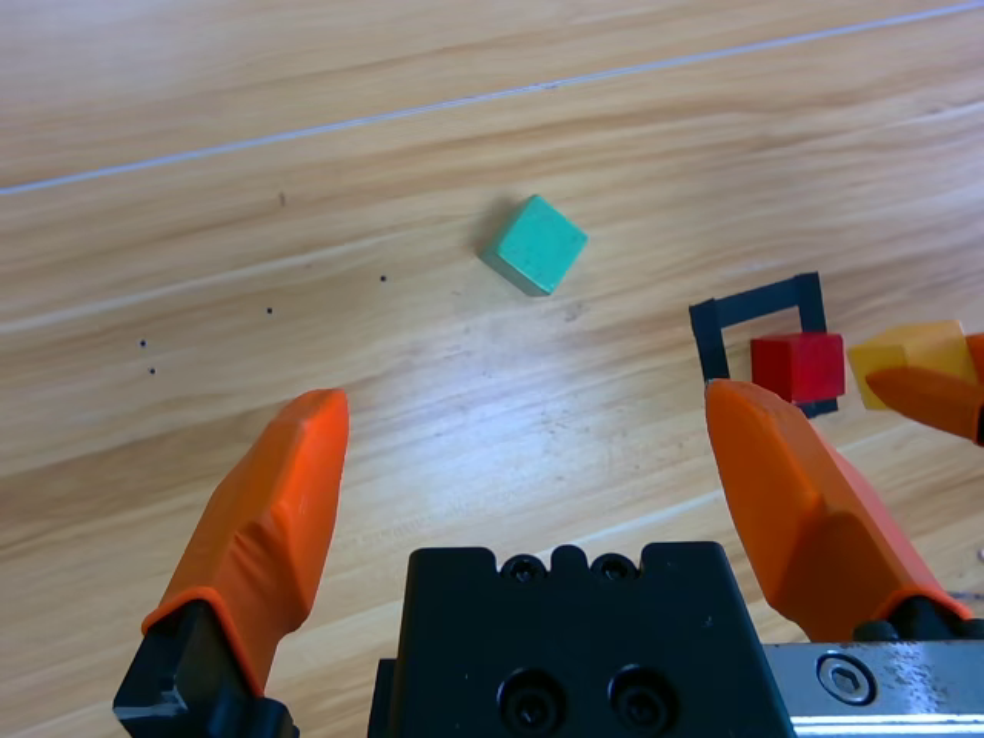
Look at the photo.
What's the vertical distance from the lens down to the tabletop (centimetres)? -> The camera is at 36.3 centimeters.
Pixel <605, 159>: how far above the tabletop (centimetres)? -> Its height is 0.0 centimeters.
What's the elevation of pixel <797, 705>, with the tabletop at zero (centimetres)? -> Its height is 31.1 centimeters.
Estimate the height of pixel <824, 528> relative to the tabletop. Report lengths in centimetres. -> Its height is 28.6 centimeters.
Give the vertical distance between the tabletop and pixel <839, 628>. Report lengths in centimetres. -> Its height is 28.9 centimeters.
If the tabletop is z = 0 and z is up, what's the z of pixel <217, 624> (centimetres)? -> It's 28.0 centimeters up.
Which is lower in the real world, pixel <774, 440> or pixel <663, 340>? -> Pixel <663, 340> is lower.
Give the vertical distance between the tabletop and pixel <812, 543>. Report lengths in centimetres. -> It's 28.3 centimeters up.
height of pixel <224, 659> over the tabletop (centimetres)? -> It's 28.0 centimeters up.
